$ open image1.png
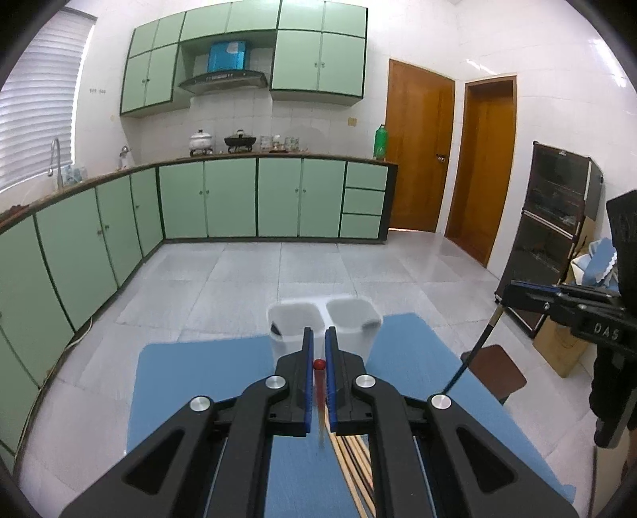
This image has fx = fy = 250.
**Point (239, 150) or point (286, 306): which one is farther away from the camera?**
point (239, 150)

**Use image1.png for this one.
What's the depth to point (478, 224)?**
7.3 feet

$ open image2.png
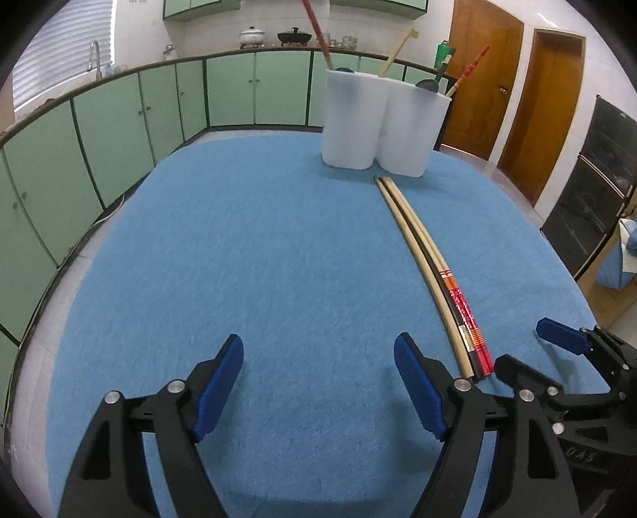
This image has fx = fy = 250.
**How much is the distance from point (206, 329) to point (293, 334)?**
0.2 feet

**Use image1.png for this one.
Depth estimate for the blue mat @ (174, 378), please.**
1.0 feet

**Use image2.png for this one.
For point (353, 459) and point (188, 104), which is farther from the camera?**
point (188, 104)

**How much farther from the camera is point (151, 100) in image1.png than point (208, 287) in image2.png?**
4.1 feet

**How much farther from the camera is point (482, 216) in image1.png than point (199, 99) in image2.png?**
2.1 feet

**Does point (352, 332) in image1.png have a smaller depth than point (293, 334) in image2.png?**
no

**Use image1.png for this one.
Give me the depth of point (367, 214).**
6.8 feet

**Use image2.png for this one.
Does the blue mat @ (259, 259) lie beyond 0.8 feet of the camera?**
no

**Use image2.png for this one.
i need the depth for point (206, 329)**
0.4 feet

